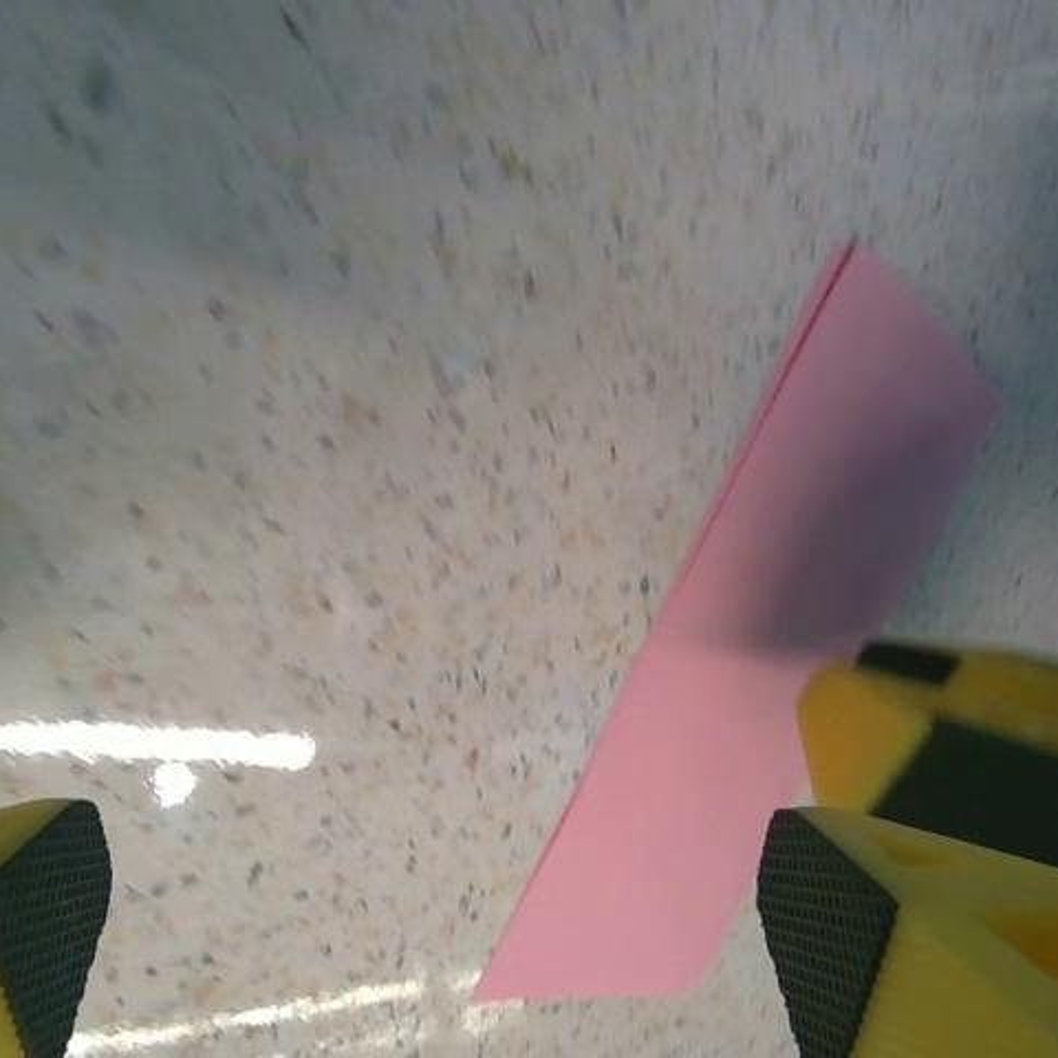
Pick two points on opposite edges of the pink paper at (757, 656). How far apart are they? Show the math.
Actual size ≈ 19.3 cm
Edges: (596, 992), (923, 313)
Apparent size = √((923 − 596)² + (992 − 313)²) = 754 px
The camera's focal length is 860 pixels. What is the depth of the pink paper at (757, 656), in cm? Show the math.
Distance = focal length × actual size ÷ apparent size = 860 × 19.3 ÷ 754 = 22.0 cm
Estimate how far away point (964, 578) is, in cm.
26.8
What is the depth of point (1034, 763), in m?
0.15
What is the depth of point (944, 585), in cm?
26.2
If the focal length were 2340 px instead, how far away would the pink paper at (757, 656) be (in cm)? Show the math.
Distance = focal length × actual size ÷ apparent size = 2340 × 19.3 ÷ 754 = 59.9 cm
